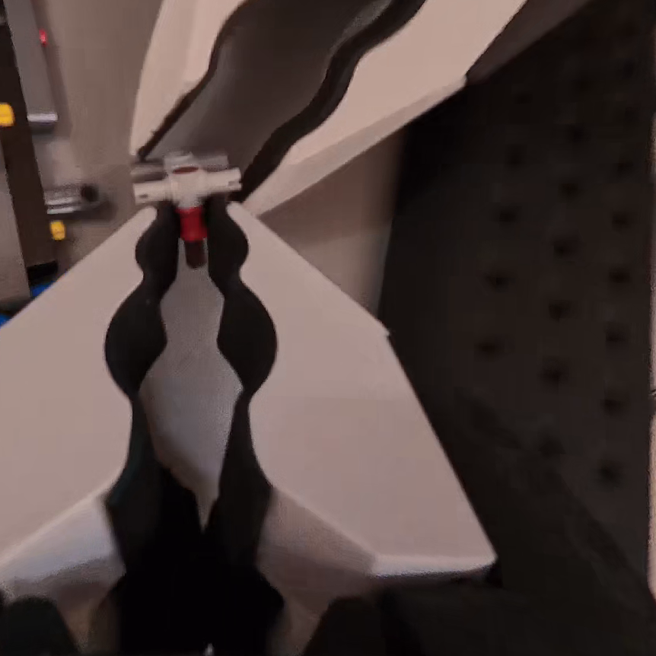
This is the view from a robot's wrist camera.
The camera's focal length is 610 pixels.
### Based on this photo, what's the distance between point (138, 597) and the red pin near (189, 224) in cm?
9

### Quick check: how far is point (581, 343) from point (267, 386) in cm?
15

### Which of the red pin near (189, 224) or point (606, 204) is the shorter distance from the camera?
red pin near (189, 224)

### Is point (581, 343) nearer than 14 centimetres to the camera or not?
Nope.

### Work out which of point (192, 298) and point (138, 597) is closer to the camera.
point (138, 597)

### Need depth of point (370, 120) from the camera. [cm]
14

